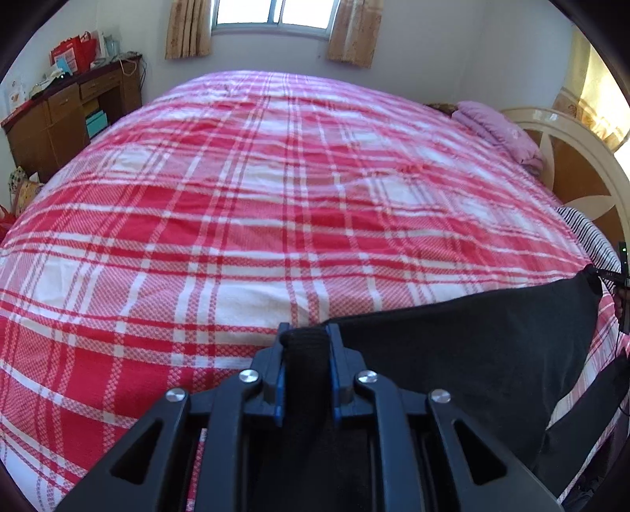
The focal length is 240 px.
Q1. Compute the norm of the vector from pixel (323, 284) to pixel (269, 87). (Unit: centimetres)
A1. approx 67 cm

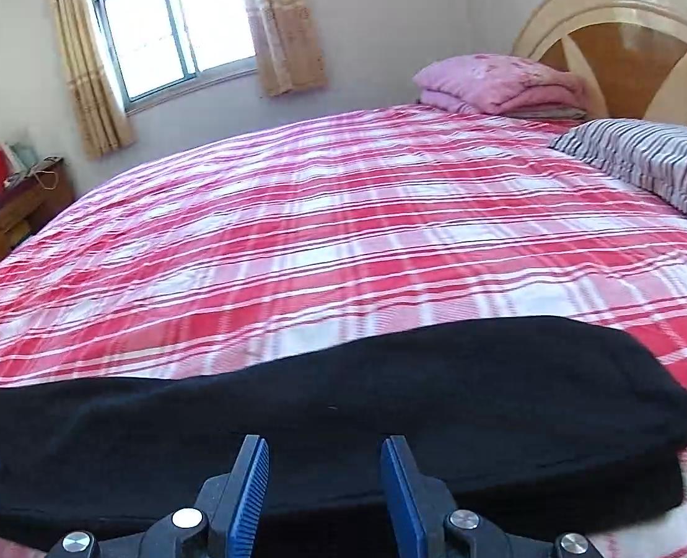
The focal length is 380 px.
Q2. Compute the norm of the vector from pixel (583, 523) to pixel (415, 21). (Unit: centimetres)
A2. approx 237 cm

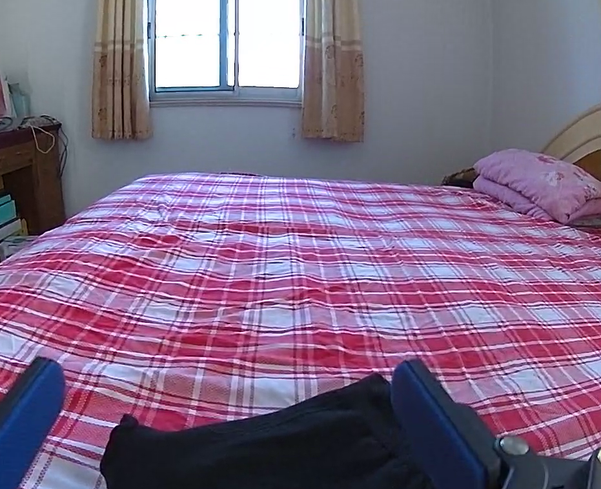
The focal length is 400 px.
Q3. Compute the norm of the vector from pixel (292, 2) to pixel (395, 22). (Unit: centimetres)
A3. approx 63 cm

